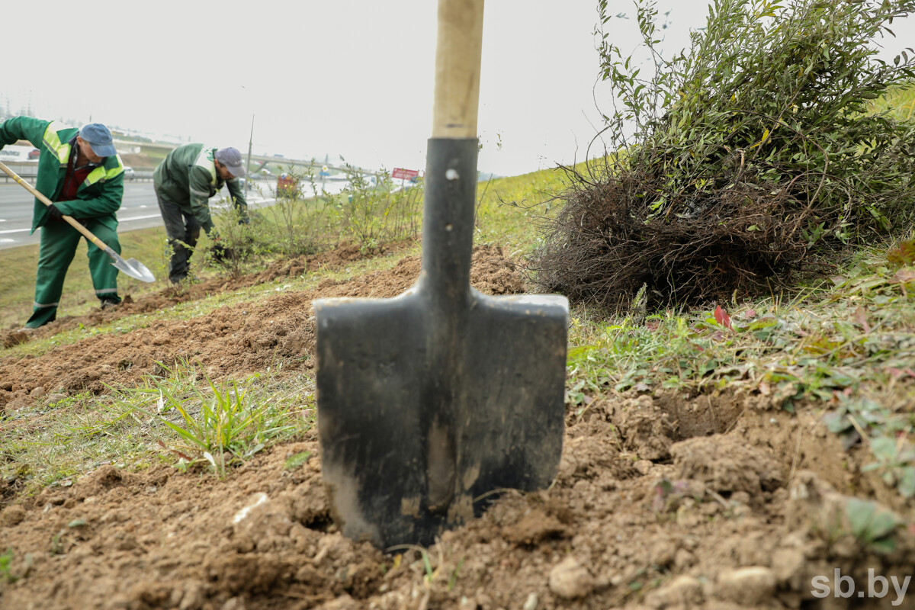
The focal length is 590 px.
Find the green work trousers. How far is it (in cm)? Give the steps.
Pixel: (60, 261)
Endpoints: (26, 325), (105, 226)
Span in the image = sqrt((105 - 26)**2 + (325 - 226)**2) = 127 px
Real span ~ 94.2 cm
Depth = focal length * real span / span in the image = 590 * 94.2 / 127 = 437.6 cm
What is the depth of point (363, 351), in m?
1.603
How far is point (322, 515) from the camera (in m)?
1.646
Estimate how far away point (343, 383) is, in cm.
159.6
